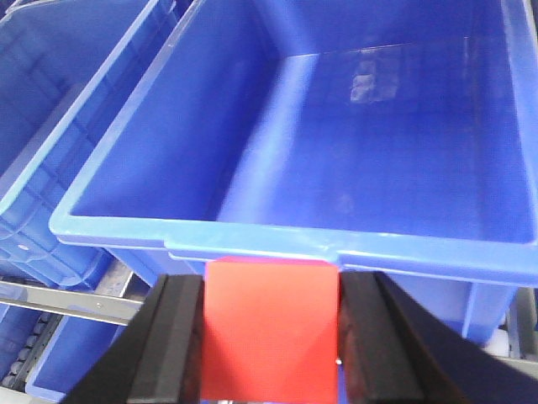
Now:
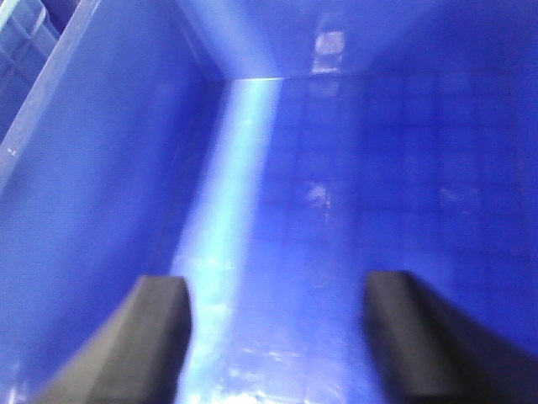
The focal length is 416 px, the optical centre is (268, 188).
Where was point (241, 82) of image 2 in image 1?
[291, 58]
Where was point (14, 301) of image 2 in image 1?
[164, 122]
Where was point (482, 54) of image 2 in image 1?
[453, 27]
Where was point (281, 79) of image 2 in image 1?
[318, 54]
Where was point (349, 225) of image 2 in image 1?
[358, 125]
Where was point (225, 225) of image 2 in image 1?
[277, 132]
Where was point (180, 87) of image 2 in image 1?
[251, 54]
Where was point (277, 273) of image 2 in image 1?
[310, 153]
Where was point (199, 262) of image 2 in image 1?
[259, 152]
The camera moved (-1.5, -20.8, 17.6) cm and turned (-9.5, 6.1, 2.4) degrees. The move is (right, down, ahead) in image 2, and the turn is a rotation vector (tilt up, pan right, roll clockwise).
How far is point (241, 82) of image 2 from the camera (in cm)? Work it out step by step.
In image 1: (291, 58)
Lens distortion: small
With the camera's turn undone = (291, 58) rotated by (9.5, -6.1, -2.4) degrees = (239, -23)
Shift in y = -23 - 82 = -105 px
Pixels from centre = -23 - 188 = -211 px
Depth = (focal length * move down - pixels from centre * move ahead) / shift = (416 * (-20.8) - (-211) * 17.6) / (-105) = (-8652.8 - (-3713.6)) / (-105) = -4939.2 / (-105) = 47.0 cm
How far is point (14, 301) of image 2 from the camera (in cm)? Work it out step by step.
In image 1: (164, 122)
Lens distortion: small
With the camera's turn undone = (164, 122) rotated by (9.5, -6.1, -2.4) degrees = (105, 51)
Shift in y = 51 - 301 = -250 px
Pixels from centre = 51 - 188 = -137 px
Depth = (focal length * move down - pixels from centre * move ahead) / shift = (416 * (-20.8) - (-137) * 17.6) / (-250) = (-8652.8 - (-2411.2)) / (-250) = -6241.6 / (-250) = 25.0 cm
